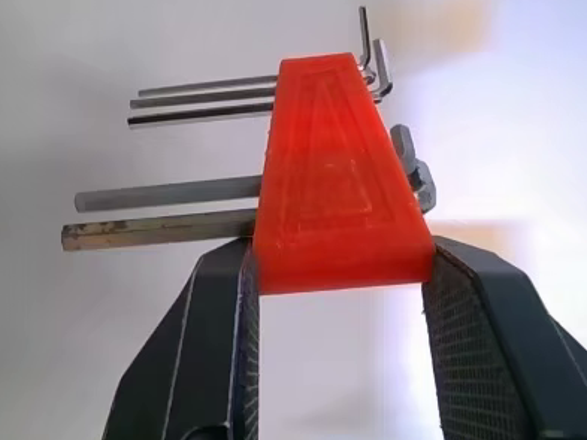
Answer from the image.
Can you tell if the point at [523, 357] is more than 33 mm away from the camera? yes
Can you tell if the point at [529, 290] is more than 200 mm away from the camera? no
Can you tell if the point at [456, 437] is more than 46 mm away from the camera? yes
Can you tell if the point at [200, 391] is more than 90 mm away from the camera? no
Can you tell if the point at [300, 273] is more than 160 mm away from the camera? no
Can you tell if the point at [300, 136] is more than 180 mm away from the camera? no
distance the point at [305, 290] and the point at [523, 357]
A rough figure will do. about 34 mm
